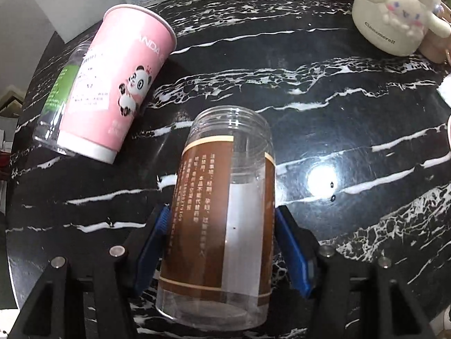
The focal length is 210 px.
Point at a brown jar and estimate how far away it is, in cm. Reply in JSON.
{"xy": [222, 221], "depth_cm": 9.3}
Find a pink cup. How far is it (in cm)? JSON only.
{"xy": [114, 85], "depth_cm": 15.2}
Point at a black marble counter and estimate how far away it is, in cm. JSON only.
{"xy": [343, 106], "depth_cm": 17.2}
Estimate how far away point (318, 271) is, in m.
0.067
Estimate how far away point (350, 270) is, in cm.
6.0
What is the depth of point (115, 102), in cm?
15.7
